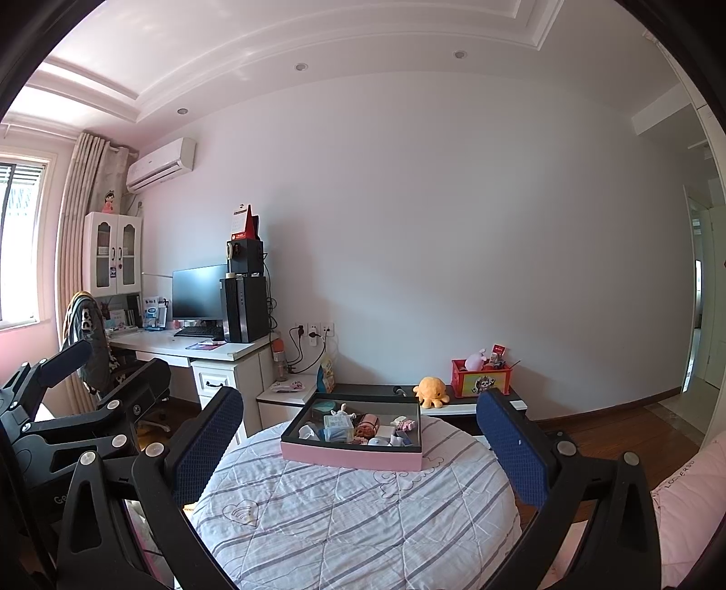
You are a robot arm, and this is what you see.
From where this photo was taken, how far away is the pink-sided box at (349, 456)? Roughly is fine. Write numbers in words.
forty-eight centimetres
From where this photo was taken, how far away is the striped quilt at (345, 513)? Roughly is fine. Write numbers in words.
thirty-six centimetres
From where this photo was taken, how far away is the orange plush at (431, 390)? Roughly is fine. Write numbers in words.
one hundred thirty-eight centimetres
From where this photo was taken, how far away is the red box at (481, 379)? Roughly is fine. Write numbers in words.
one hundred forty-one centimetres
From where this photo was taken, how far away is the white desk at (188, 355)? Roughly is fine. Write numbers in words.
one hundred thirty centimetres
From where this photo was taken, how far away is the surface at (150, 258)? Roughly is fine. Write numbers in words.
one hundred ninety-five centimetres
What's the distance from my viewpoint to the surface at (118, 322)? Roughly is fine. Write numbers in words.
one hundred seventy-nine centimetres
